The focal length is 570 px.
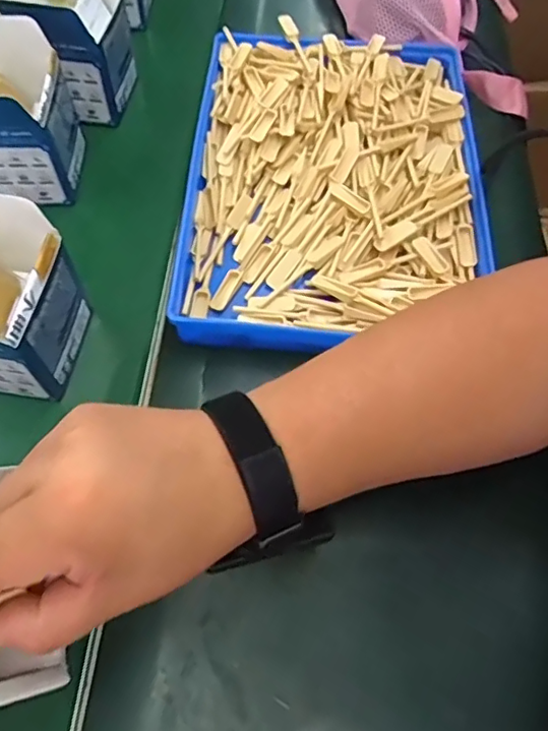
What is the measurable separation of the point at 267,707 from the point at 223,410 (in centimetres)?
17.8

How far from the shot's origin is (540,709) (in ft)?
1.182

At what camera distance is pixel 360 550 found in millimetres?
385

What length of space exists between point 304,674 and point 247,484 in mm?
157

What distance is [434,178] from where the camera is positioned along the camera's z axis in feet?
1.486

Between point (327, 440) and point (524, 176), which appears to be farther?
point (524, 176)

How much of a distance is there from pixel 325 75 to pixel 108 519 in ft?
1.405

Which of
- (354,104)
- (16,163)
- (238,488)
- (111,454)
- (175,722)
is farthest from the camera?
(354,104)

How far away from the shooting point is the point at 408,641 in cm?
37.2

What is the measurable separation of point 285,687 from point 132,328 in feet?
0.836

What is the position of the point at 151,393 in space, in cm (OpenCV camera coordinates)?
(-8.9, 1.9, 41.3)

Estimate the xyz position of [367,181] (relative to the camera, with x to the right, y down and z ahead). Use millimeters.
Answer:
(75, -150, 449)

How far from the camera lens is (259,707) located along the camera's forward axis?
344 mm

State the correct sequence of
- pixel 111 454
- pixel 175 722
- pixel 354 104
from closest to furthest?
pixel 111 454, pixel 175 722, pixel 354 104

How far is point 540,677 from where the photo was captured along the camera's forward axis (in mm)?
367

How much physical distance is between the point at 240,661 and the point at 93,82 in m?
0.456

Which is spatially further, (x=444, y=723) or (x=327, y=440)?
(x=444, y=723)

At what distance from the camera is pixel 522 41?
99.9 cm

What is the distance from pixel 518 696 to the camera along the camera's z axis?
36.3 centimetres

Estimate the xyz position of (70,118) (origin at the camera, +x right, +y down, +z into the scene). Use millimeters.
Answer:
(-181, -219, 472)

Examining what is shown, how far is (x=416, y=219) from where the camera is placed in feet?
1.436

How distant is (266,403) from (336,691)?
0.186m
